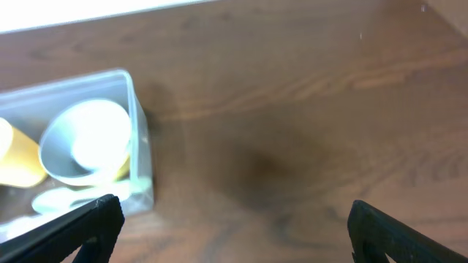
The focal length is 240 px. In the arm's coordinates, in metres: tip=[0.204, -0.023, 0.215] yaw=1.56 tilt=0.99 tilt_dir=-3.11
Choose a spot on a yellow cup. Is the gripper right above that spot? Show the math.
Yellow cup: at (23, 174)
Where the gripper would land: (246, 259)
Error right in the picture ≈ -0.291 m
Error up in the picture ≈ 0.095 m
Picture right, in the arm's axes = (cos(yaw), sin(yaw)) = (cos(1.56), sin(1.56)) = (0.011, 1.000)
Picture up, in the arm's axes = (-sin(yaw), cos(yaw)) = (-1.000, 0.011)
Move = error right × picture right + error up × picture up = -0.291 × (0.011, 1.000) + 0.095 × (-1.000, 0.011) = (-0.098, -0.290) m
Goal = tip + move = (0.204, -0.023) + (-0.098, -0.290) = (0.106, -0.313) m
Distance to move = √((-0.098)² + (-0.290)²) = 0.306 m
Lined up (within 0.02 m)? 0.306 ≥ 0.02, so no
